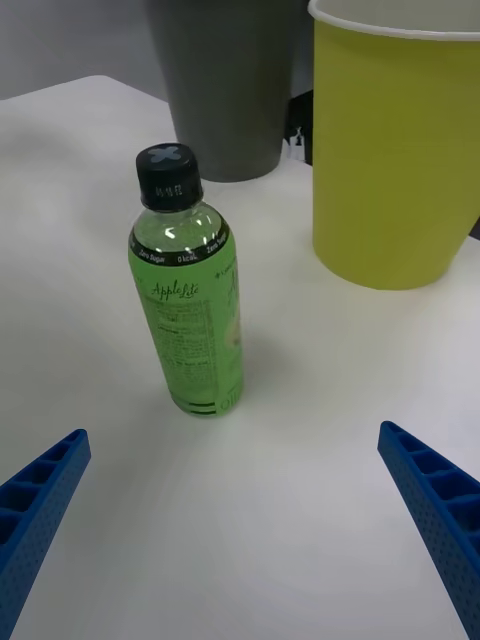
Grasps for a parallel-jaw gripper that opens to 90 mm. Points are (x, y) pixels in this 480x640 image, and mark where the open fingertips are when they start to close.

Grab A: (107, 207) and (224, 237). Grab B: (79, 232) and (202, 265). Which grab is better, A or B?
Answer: A

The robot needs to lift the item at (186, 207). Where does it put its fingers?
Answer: [[112, 207], [238, 209]]

